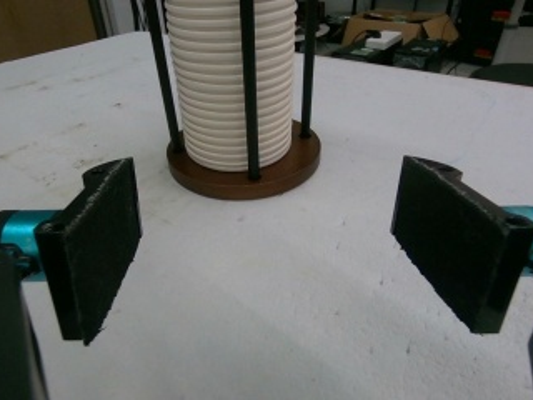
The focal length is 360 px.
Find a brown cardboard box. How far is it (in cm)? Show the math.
Position in the image: (418, 25)
Edges: (347, 27), (453, 25)
Apparent size = sqrt((453 - 347)**2 + (27 - 25)**2) = 106 px
Actual size ~ 61.0 cm
Distance = focal length * actual size / apparent size = 360 * 61.0 / 106 = 207.2 cm
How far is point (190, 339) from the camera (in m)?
0.143
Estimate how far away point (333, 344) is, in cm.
13.8
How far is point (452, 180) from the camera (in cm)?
9.1
